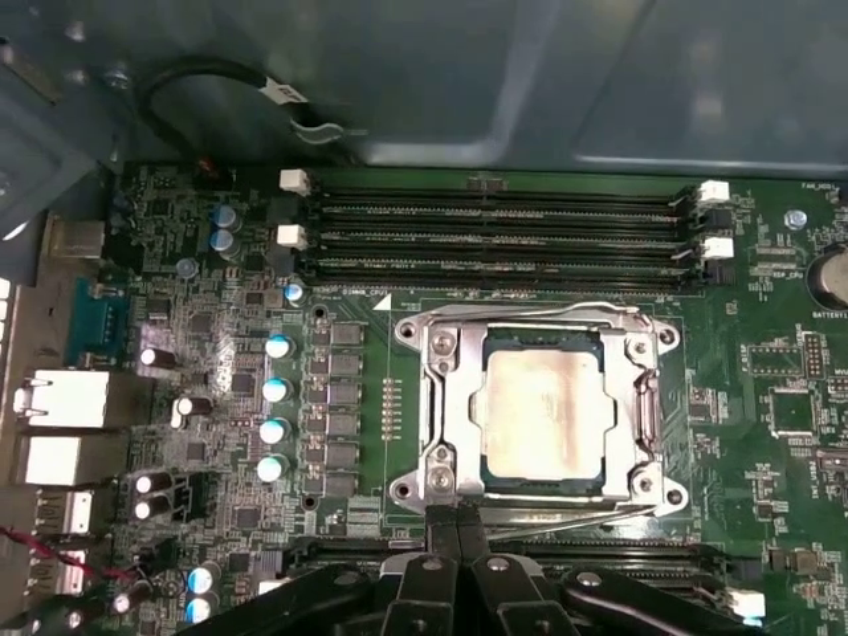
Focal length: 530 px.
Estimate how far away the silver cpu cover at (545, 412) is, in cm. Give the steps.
Actual size ≈ 8.2 cm
Edges: (420, 415), (658, 411)
Size in pixels = √((658 - 420)² + (415 - 411)²) = 238 px
Depth = focal length · actual size / size in pixels = 530 · 8.2 / 238 = 18.3 cm
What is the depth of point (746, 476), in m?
0.183
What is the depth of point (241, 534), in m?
0.178
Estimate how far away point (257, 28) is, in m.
0.133
